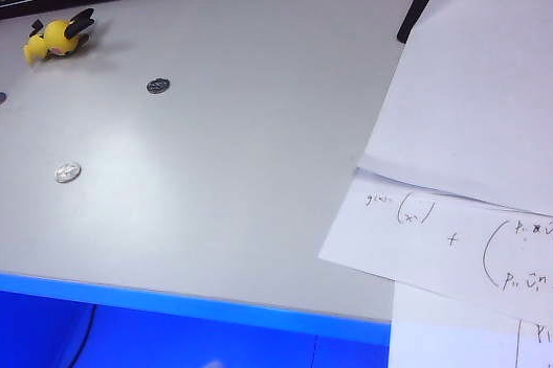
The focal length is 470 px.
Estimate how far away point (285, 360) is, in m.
0.958
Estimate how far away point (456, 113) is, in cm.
30.1
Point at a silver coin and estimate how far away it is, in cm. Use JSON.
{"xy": [68, 171], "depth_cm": 34.0}
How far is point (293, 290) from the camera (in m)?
0.246
